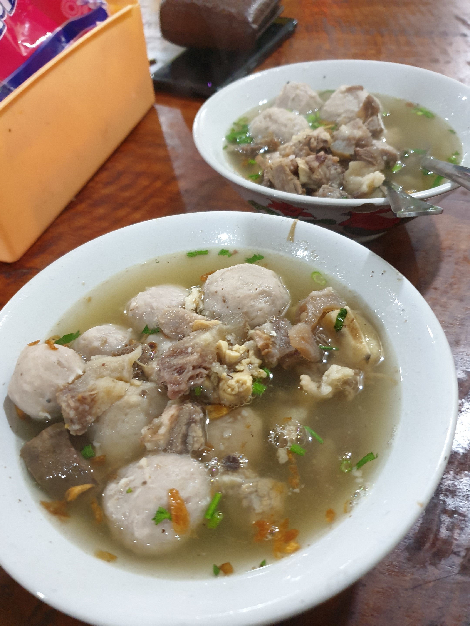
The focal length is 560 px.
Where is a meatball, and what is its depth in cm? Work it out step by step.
Position in the image: (153, 495)
Opposite edges: (113, 535), (200, 464)
Size in the image = √((200 − 113)² + (535 − 464)²) = 112 px
True size ≈ 4.0 cm
Depth = focal length × true size / size in the image = 560 × 4.0 / 112 = 20.0 cm
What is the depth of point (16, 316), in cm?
23.9
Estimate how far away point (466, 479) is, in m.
0.212
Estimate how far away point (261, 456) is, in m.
0.215
